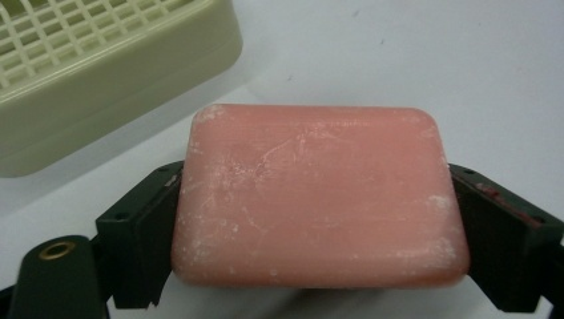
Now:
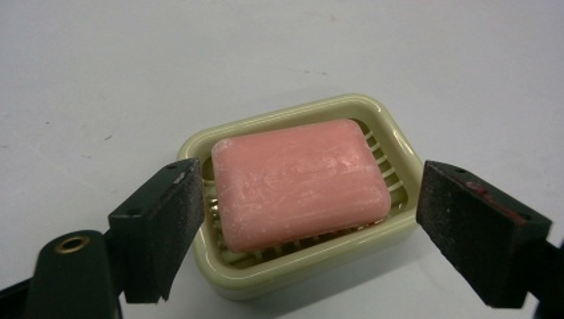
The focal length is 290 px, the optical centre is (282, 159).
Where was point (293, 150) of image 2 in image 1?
moved
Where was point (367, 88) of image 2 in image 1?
out of view
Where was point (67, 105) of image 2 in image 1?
out of view
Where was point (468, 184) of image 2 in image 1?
on the gripper
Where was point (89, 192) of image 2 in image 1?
out of view
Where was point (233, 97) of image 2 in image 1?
out of view
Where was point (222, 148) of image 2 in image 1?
moved
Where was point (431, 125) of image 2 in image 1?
out of view
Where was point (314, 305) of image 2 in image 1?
[118, 158]
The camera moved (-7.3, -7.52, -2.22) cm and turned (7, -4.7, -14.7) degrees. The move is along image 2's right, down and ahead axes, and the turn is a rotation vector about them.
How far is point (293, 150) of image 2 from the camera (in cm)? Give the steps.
In image 1: it moved, so can't triangulate
Depth ≈ 13.5 cm
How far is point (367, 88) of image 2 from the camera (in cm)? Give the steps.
In image 1: out of view, so can't triangulate
Depth ≈ 21.9 cm
